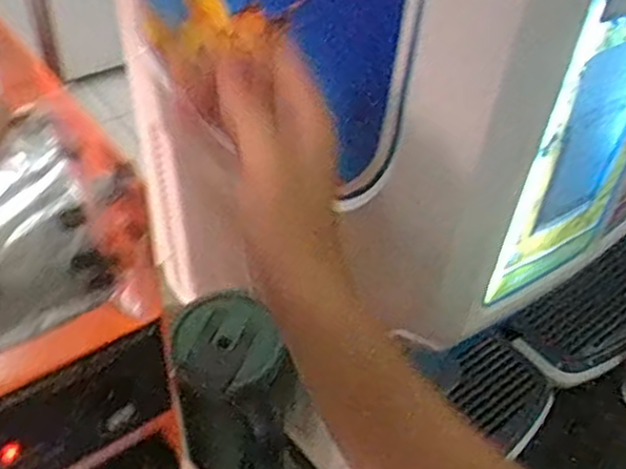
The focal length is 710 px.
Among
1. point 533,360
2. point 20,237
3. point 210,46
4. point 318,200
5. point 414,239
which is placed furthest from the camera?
point 533,360

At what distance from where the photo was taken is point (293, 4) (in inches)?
16.69

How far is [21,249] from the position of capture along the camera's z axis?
0.342 meters

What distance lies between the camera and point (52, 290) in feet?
1.174

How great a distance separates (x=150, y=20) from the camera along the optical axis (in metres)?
0.599

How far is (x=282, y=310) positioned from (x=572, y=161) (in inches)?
7.50

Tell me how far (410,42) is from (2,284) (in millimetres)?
235

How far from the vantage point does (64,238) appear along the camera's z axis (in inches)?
13.83

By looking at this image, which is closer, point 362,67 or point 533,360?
point 362,67

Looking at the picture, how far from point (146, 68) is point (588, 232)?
15.91 inches

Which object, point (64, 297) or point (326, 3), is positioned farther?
point (326, 3)

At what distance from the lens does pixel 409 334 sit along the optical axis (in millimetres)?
512

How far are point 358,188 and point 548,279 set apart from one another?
0.523 feet

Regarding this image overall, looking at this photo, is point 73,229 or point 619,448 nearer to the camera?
point 73,229

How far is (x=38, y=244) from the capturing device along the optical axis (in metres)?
0.345

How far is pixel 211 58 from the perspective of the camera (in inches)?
21.17

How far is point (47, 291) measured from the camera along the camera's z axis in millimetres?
357

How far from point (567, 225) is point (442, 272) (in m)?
0.088

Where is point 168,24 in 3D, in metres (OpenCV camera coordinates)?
(-0.114, -0.167, 0.573)

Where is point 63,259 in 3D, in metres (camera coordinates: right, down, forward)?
(-0.121, 0.012, 0.353)

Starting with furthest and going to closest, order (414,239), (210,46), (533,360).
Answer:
1. (533,360)
2. (210,46)
3. (414,239)

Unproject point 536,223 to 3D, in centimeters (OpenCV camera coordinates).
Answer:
(13.8, -0.7, 43.7)

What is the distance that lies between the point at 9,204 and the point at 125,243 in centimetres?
6.7
